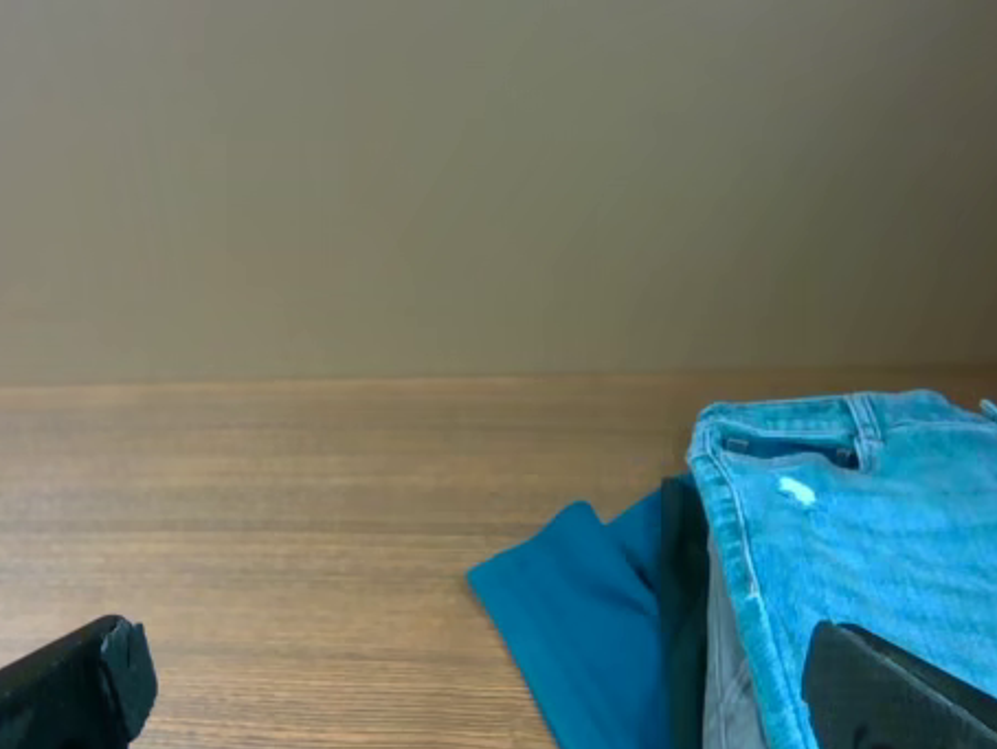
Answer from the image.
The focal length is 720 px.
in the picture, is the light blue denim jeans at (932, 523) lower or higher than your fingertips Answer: higher
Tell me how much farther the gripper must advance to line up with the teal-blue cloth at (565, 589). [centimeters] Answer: 21.7cm
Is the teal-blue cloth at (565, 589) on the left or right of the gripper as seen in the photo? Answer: right
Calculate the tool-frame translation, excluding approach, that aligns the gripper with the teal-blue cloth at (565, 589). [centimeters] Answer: 4.3cm right, then 17.0cm down
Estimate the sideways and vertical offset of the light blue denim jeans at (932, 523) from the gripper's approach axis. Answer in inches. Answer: 8.7in right, then 5.2in down
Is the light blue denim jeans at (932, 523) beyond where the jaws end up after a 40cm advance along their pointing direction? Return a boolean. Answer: false
